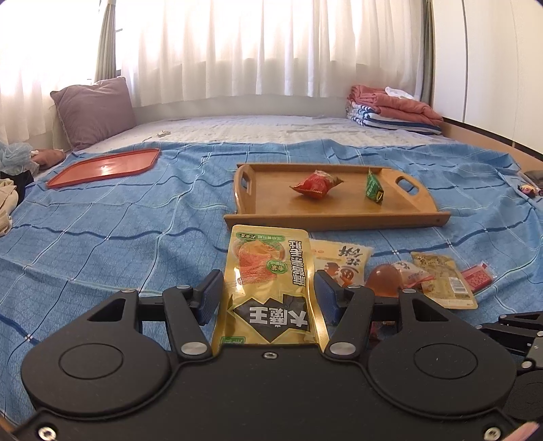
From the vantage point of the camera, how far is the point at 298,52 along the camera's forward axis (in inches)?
56.51

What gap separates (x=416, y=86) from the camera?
1.548m

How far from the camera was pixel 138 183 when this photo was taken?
52.6 centimetres

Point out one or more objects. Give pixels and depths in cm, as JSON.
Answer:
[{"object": "orange-red flat tray", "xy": [105, 165], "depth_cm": 67.1}, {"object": "gold snack pouch", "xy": [268, 281], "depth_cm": 13.0}, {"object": "purple pillow", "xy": [93, 109], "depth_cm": 107.9}]

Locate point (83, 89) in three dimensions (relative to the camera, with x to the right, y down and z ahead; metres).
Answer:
(-1.037, -0.690, 0.987)

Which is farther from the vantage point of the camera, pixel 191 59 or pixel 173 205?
pixel 191 59

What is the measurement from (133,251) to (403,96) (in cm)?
169.1

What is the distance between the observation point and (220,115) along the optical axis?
1.636m

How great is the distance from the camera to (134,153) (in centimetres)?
77.1

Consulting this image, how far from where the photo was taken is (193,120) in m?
1.482

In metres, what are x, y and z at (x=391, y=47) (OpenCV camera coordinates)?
(0.895, -1.235, 1.421)

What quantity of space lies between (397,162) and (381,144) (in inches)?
12.86

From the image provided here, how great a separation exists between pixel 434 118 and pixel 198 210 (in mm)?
1554

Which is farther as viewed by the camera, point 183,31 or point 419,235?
point 183,31

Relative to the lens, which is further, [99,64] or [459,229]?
[99,64]

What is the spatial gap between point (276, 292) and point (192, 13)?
6.112ft

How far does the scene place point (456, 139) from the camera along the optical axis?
1212 mm

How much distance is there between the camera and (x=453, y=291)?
21.3cm
